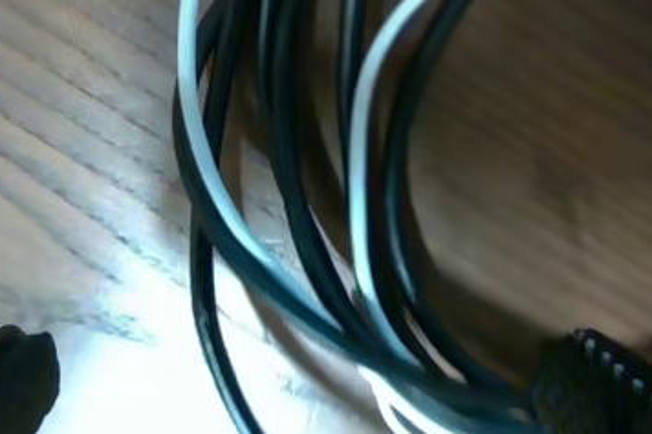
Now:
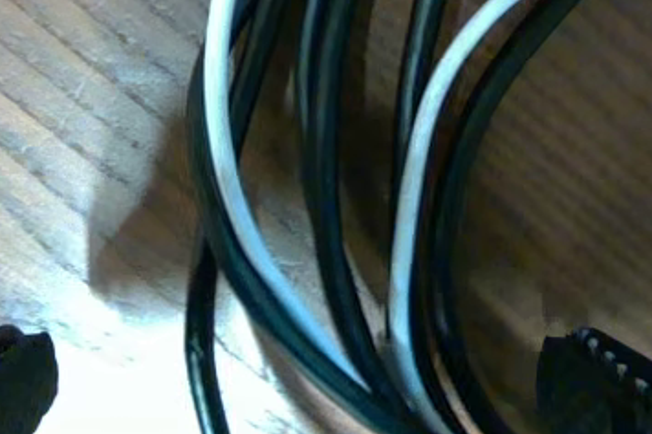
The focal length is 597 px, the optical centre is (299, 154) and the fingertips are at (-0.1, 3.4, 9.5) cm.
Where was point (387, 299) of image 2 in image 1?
[355, 261]
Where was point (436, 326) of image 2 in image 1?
[399, 278]
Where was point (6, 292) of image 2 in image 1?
[45, 294]
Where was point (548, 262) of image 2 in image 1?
[485, 215]
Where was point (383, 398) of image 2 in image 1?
[361, 341]
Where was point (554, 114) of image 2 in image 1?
[473, 93]
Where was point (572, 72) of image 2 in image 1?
[482, 56]
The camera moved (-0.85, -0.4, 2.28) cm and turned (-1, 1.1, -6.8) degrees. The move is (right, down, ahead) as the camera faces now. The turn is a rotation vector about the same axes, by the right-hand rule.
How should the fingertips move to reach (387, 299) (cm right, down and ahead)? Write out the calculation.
In image 1: (355, 261)
Lens distortion: small
With the camera's turn undone = (355, 261) rotated by (1, -1.1, 6.8) degrees = (331, 255)
Disparity in x = 331 - 387 = -56 px
Pixels from centre = 331 - 299 = 32 px
Depth = (focal length * move right - pixels from centre * move ahead) / disparity = (597 * (-0.85) - 32 * 2.28) / (-56) = (-507.45 - 72.96) / (-56) = -580.41 / (-56) = 10.4 cm
Right of the camera = (x - centre x) * depth / focal length = (387 - 299) * 10.4 / 597 = 1.5 cm
Down from the camera = (y - centre y) * depth / focal length = (299 - 154) * 10.4 / 597 = 2.5 cm
Offset = (right, down, depth) - fingertips = (1.5, 2.5, 10.4) - (-0.1, 3.4, 9.5) = (1.6, -0.9, 0.9) cm
Would closing now pinch that exact spot? maybe
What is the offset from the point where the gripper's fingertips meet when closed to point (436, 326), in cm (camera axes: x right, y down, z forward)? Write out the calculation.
In image 1: (399, 278)
Lens distortion: small
With the camera's turn undone = (399, 278) rotated by (1, -1.1, 6.8) degrees = (372, 277)
Disparity in x = 372 - 436 = -64 px
Pixels from centre = 372 - 299 = 73 px
Depth = (focal length * move right - pixels from centre * move ahead) / disparity = (597 * (-0.85) - 73 * 2.28) / (-64) = (-507.45 - 166.44) / (-64) = -673.89 / (-64) = 10.5 cm
Right of the camera = (x - centre x) * depth / focal length = (436 - 299) * 10.5 / 597 = 2.4 cm
Down from the camera = (y - centre y) * depth / focal length = (326 - 154) * 10.5 / 597 = 3.0 cm
Offset = (right, down, depth) - fingertips = (2.4, 3.0, 10.5) - (-0.1, 3.4, 9.5) = (2.5, -0.4, 1.0) cm
Would closing now pinch that exact spot? maybe
